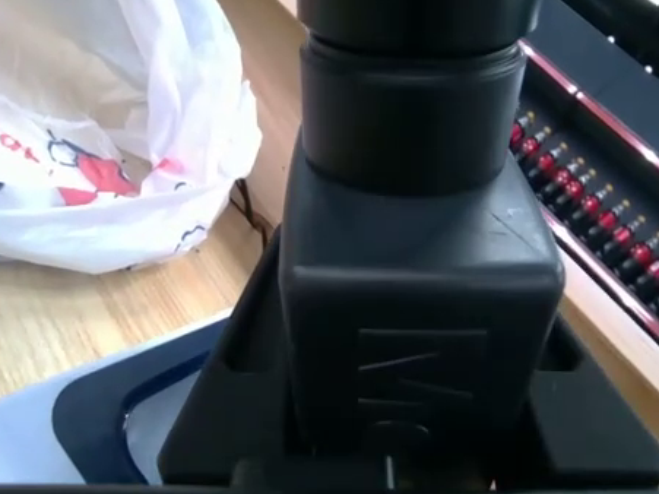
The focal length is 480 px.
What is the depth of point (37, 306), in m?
0.187
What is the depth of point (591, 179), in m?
1.753
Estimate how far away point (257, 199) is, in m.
0.508
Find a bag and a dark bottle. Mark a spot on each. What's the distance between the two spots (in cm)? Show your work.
Bag: at (70, 151), depth ≈ 28.6 cm
Dark bottle: at (612, 250), depth ≈ 168.4 cm
Offset in the image plane ≈ 110.1 cm
Depth offset = 168.4 - 28.6 = 139.8 cm
Distance = √(offset in the image plane² + depth offset²) = √(110.1² + 139.8²) = 177.9 cm
